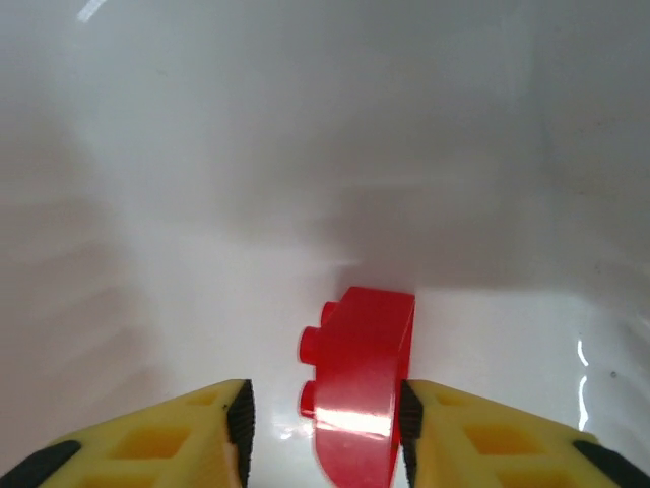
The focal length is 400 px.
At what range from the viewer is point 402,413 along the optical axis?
89 millimetres

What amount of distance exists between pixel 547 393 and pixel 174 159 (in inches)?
5.01

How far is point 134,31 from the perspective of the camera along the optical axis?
0.349ft

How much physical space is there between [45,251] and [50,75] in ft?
0.157

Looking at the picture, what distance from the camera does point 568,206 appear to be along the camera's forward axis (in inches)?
3.79

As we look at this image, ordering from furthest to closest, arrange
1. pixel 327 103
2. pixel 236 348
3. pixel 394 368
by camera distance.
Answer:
pixel 236 348 > pixel 327 103 > pixel 394 368

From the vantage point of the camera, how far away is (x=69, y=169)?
117mm

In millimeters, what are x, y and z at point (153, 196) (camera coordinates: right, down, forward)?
(-53, -16, 123)

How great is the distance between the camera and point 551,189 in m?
0.097

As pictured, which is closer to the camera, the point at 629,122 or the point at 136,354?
the point at 629,122

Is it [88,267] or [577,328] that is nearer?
[577,328]

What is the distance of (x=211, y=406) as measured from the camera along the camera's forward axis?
76 millimetres

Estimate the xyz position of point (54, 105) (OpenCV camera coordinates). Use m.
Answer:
(-0.075, -0.039, 0.109)

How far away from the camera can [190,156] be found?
11.7cm

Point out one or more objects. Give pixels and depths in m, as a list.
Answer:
- white tub [203, 153]: 0.116 m
- red brick [361, 386]: 0.087 m

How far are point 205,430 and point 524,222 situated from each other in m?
0.087

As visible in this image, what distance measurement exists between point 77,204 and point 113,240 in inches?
0.57

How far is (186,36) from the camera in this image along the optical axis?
4.20 inches
